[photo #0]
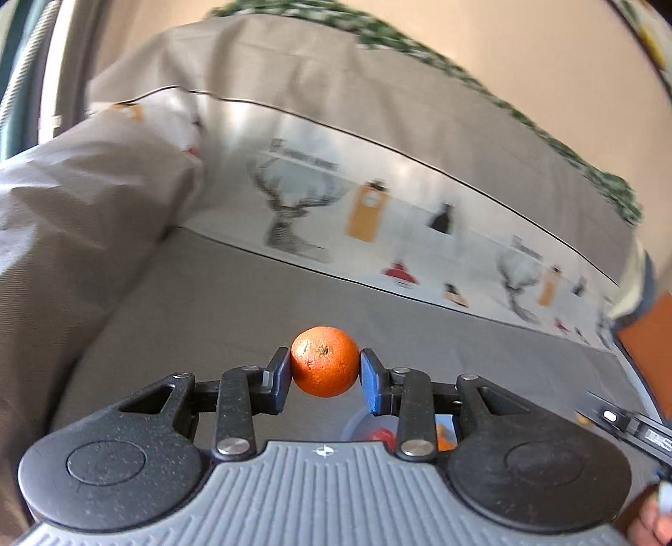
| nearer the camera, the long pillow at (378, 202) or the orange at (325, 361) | The orange. |
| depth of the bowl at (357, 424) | 28.9cm. |
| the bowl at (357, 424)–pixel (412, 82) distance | 61.2cm. |
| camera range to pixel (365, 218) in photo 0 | 61.6cm. |
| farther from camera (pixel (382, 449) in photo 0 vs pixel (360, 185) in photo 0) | Pixel (360, 185) in photo 0. |
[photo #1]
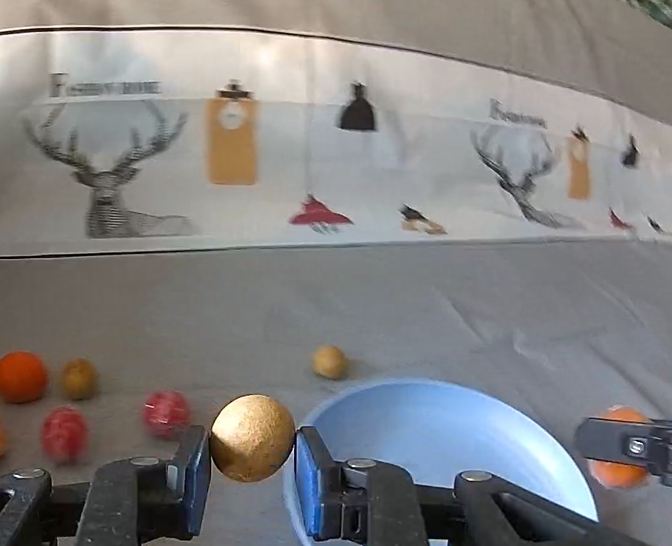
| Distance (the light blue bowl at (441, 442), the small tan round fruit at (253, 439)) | 25.2cm. |
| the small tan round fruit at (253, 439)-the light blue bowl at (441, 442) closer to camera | The small tan round fruit. |
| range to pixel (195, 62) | 57.9cm. |
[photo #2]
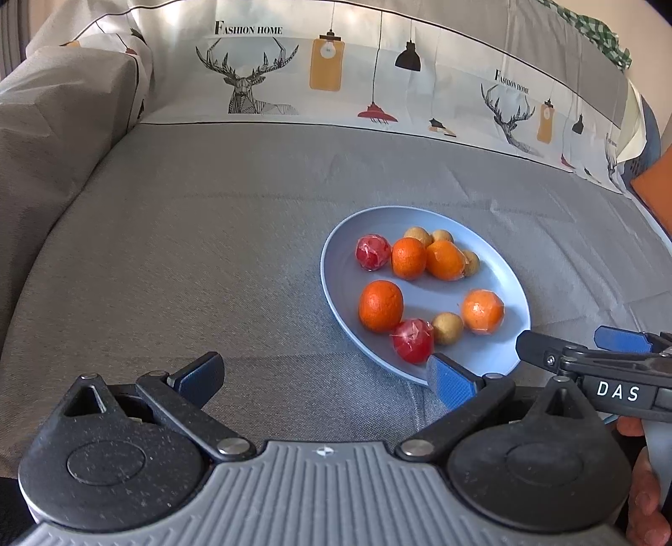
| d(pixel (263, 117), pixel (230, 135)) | 8.1cm. |
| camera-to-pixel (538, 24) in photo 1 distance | 76.8cm. |
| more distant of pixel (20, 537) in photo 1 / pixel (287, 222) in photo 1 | Pixel (287, 222) in photo 1. |
